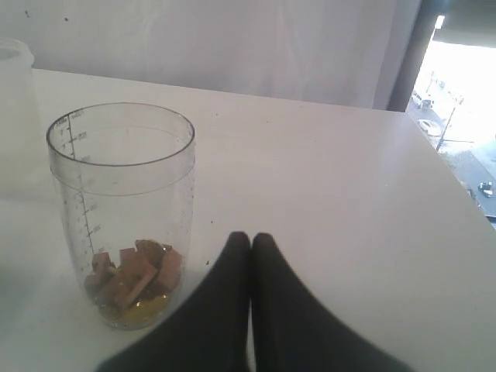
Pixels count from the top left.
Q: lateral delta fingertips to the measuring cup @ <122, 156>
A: 8.5 cm left
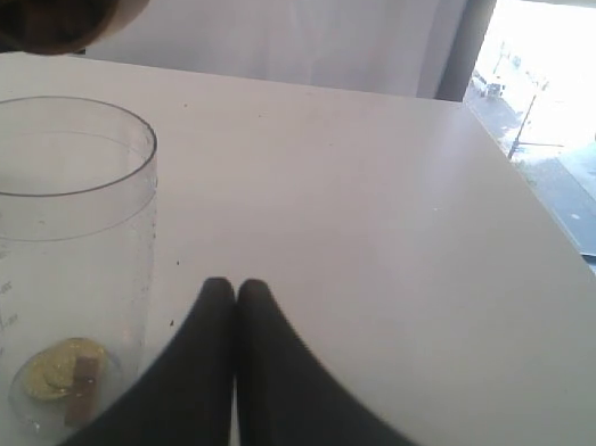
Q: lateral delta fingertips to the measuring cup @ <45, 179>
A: 8.7 cm left
